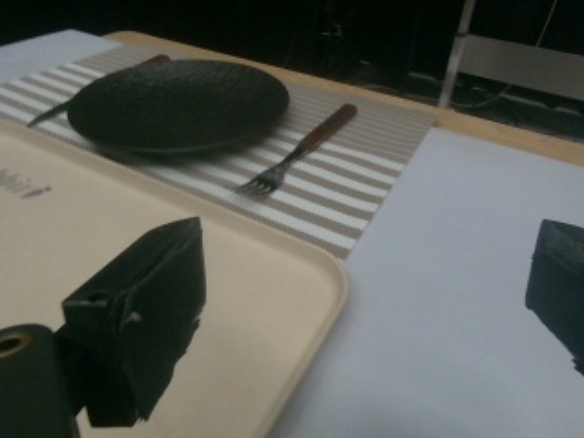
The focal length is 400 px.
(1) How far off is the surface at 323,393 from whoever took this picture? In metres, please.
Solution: 0.199 m
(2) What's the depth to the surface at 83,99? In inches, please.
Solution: 15.9 in
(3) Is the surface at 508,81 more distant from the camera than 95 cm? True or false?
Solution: True
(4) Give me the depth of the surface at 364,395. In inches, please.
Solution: 7.8 in
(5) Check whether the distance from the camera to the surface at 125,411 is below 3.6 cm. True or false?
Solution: False
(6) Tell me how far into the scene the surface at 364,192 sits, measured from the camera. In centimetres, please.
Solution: 32.5 cm
